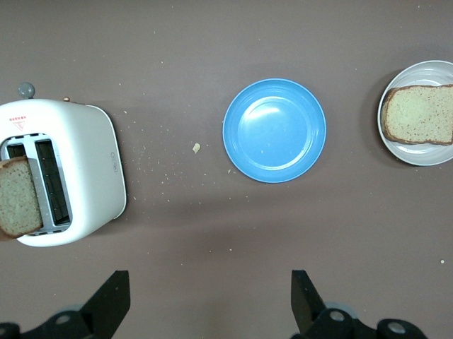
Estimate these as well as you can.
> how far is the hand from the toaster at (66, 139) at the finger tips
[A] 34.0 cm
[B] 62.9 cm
A
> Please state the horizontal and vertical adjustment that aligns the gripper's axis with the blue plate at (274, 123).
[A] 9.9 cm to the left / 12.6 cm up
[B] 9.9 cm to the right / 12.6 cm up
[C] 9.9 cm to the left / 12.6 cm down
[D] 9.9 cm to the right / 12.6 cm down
B
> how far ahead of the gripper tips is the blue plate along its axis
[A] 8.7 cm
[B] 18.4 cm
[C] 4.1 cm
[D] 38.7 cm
D
